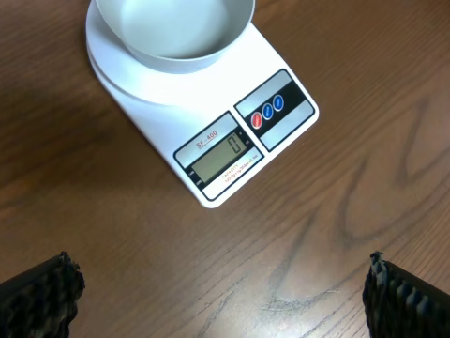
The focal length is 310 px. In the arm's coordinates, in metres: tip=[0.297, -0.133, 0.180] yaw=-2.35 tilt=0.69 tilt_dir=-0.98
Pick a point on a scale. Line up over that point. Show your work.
Scale: pixel (219, 116)
Going straight down, the gripper lands at: (189, 250)
Offset right in the picture ≈ 0.021 m
Offset up in the picture ≈ 0.119 m
Picture right, in the arm's axes = (cos(yaw), sin(yaw)) = (cos(-2.35), sin(-2.35)) = (-0.703, -0.711)
Picture up, in the arm's axes = (-sin(yaw), cos(yaw)) = (0.711, -0.703)
Move = offset right × picture right + offset up × picture up = 0.021 × (-0.703, -0.711) + 0.119 × (0.711, -0.703) = (0.070, -0.099) m
Target = tip + move = (0.297, -0.133) + (0.070, -0.099) = (0.367, -0.232) m
Length of the move = √(0.070² + (-0.099)²) = 0.121 m
Lined up before the move (within 0.02 m)? 0.121 ≥ 0.02, so no
